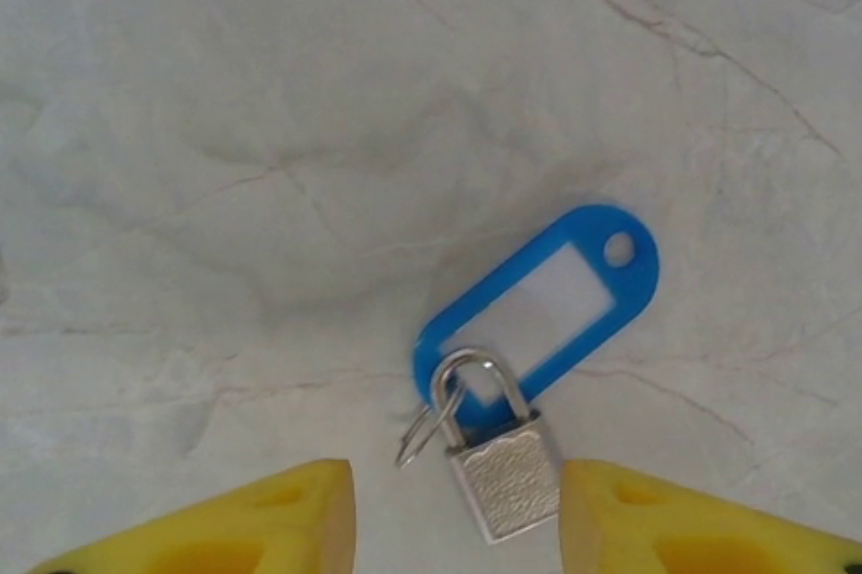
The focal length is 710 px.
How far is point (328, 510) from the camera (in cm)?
7.6
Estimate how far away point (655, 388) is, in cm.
12.7
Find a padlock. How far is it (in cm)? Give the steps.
Position in the image: (507, 471)
Edges: (458, 352), (532, 526)
Size in the image = √((532 − 458)² + (526 − 352)²) = 189 px
Actual size ≈ 3.5 cm
Depth = focal length × actual size ÷ size in the image = 710 × 3.5 ÷ 189 = 13.1 cm
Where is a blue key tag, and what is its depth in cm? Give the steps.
Position in the image: (571, 288)
Edges: (499, 267), (575, 364)
Size in the image = √((575 − 499)² + (364 − 267)²) = 123 px
Actual size ≈ 2.2 cm
Depth = focal length × actual size ÷ size in the image = 710 × 2.2 ÷ 123 = 12.7 cm
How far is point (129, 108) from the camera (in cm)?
11.7
